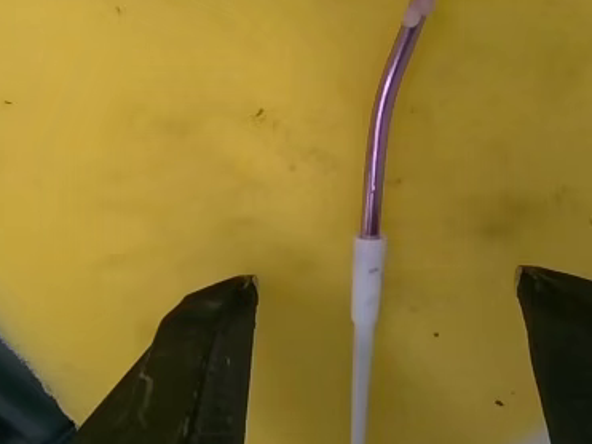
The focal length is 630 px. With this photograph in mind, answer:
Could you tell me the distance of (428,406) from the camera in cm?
10.9

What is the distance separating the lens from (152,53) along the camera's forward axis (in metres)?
0.097

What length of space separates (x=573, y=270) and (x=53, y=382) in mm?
92

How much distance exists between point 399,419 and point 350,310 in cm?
2.3

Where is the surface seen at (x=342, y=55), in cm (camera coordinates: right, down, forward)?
(0.7, -2.5, 9.5)

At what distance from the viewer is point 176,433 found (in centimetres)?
6.4

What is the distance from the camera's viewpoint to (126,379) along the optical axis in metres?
0.075

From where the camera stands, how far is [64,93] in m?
0.099

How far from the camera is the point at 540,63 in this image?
0.302 ft

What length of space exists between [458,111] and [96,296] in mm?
66

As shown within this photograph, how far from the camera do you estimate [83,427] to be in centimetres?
6.8

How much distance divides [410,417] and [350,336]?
20 mm

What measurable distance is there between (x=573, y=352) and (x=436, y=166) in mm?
34

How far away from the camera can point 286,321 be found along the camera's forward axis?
0.346 feet

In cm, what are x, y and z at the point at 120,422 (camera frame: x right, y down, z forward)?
(-1.8, 2.1, 6.7)

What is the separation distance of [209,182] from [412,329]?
0.136 feet

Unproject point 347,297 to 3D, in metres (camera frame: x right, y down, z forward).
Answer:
(0.009, 0.013, 0.103)

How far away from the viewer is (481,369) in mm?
106
